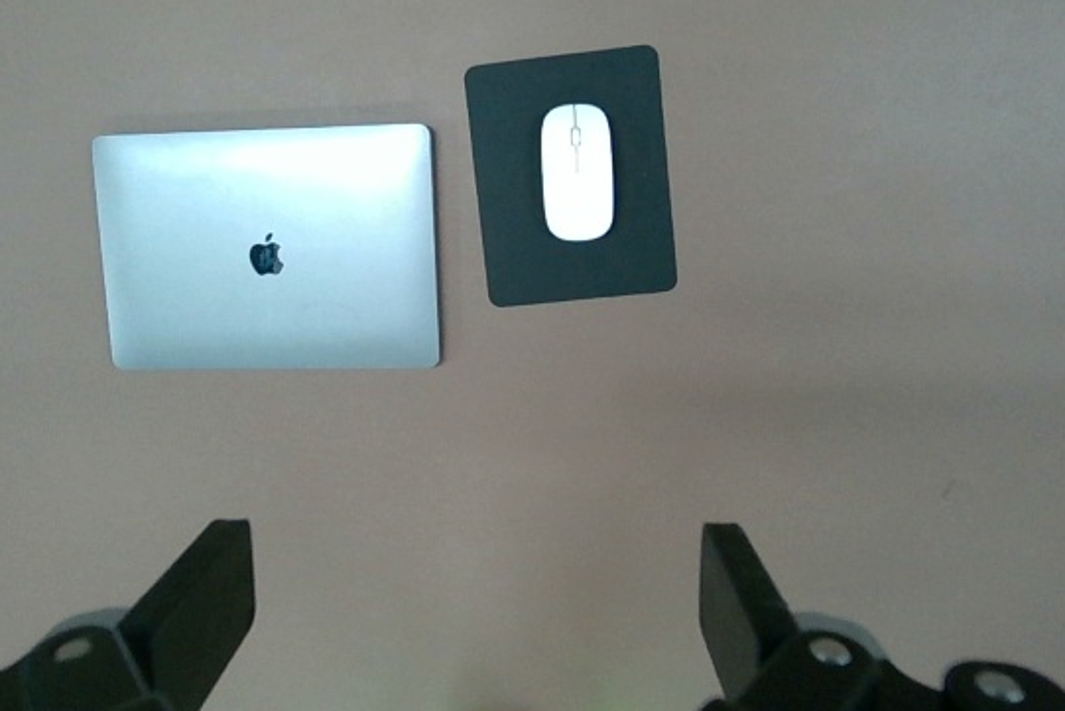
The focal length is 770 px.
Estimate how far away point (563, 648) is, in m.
0.705
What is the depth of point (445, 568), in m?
0.703
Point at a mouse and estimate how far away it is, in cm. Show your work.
Position in the image: (577, 152)
Edge pixels: (577, 105), (577, 241)
Span in the image = 241 - 105 = 136 px
Real span ~ 11.3 cm
Depth = focal length * real span / span in the image = 770 * 11.3 / 136 = 64.0 cm
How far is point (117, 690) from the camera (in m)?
0.094
